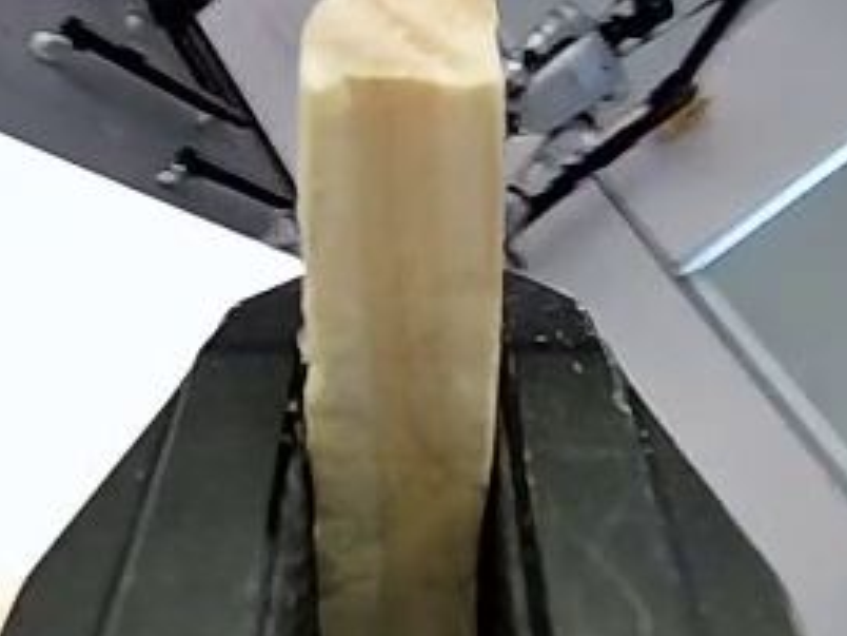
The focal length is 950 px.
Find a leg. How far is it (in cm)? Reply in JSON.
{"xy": [396, 83], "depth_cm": 5.8}
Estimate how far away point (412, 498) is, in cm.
6.6
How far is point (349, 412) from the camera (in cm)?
6.4
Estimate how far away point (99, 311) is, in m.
0.500
